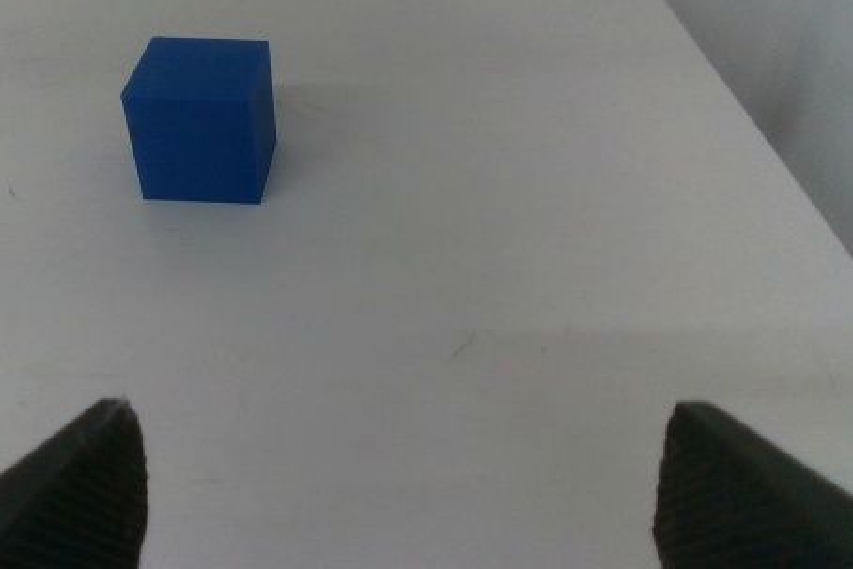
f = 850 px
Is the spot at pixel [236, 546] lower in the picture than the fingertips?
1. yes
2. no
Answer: 1
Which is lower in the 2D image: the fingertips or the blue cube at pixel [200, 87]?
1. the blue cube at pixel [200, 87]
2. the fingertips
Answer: 2
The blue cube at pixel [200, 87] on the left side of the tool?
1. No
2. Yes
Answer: 2
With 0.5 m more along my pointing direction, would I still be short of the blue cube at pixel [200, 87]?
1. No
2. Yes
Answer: 1
